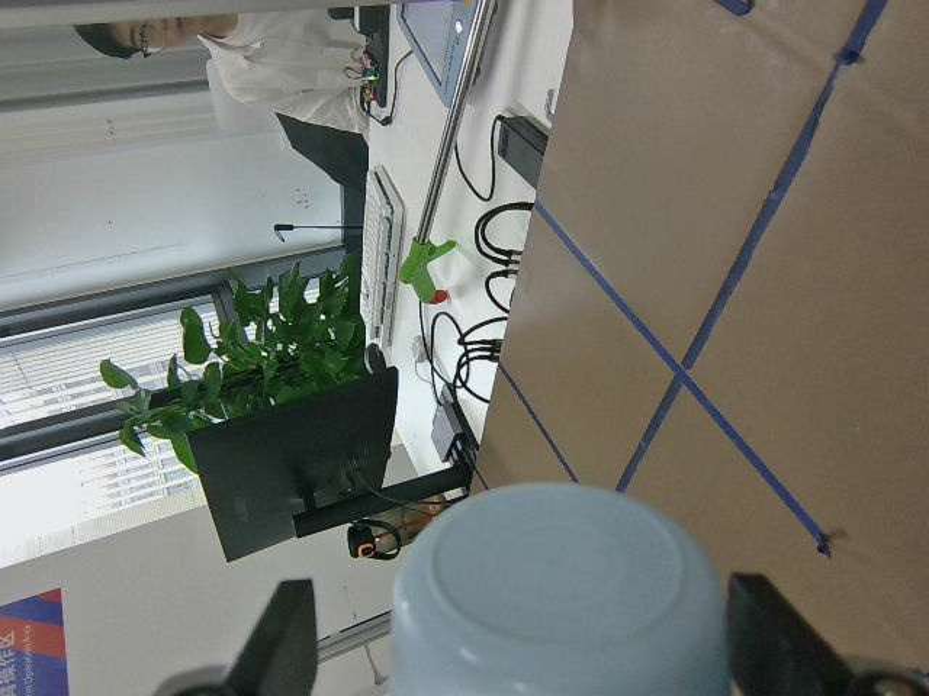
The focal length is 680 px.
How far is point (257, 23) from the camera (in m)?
1.379
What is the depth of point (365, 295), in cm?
155.3
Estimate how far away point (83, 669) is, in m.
2.177
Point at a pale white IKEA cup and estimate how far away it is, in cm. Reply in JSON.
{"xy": [537, 587], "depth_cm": 11.9}
